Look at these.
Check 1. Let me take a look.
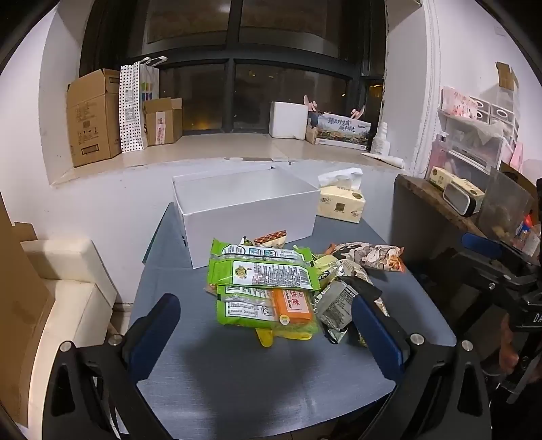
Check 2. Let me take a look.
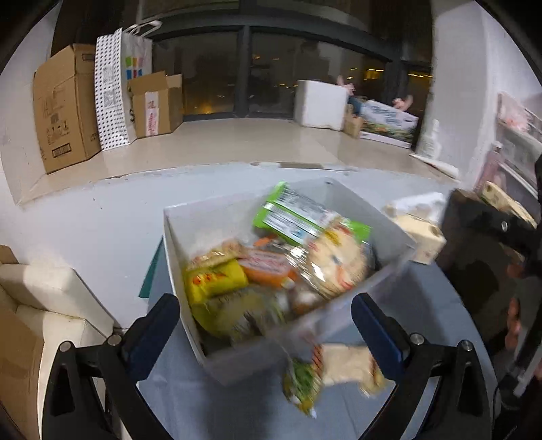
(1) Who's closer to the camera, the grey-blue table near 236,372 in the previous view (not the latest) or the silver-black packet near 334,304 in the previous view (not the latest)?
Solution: the grey-blue table
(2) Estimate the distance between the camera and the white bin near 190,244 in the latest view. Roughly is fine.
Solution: 303 mm
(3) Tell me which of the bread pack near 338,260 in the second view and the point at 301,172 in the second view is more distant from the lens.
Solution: the point at 301,172 in the second view
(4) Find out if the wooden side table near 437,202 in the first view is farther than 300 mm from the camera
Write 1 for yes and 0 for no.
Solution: 1
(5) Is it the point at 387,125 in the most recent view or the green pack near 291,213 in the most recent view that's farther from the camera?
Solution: the point at 387,125 in the most recent view
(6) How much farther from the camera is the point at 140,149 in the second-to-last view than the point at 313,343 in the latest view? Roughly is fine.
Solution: 479 mm
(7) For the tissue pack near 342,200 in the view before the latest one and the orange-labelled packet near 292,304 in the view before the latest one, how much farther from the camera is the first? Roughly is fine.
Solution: 268 mm
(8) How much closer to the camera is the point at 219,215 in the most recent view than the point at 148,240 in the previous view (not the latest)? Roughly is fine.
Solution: 375 mm
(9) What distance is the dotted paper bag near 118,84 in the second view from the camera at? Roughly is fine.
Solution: 361 mm
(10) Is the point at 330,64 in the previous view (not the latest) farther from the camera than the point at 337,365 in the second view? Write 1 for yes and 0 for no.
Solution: 1
